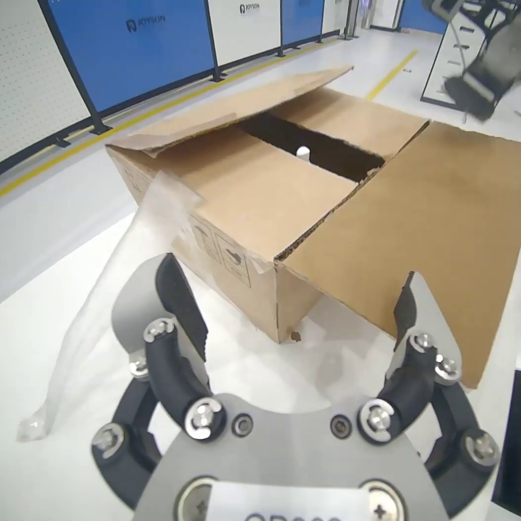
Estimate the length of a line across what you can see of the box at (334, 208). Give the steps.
True size ≈ 37.7 cm
Endpoints: (110, 156), (518, 252)
Size in pixels = √((518 − 110)² + (252 − 156)²) = 419 px
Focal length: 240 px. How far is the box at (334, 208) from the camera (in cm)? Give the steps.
Distance from the camera = focal length × true size ÷ size in pixels = 240 × 37.7 ÷ 419 = 21.6 cm
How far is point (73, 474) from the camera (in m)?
0.199
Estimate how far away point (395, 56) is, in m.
3.772
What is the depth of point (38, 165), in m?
1.556
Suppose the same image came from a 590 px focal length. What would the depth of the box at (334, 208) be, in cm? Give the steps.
Distance from the camera = focal length × true size ÷ size in pixels = 590 × 37.7 ÷ 419 = 53.1 cm
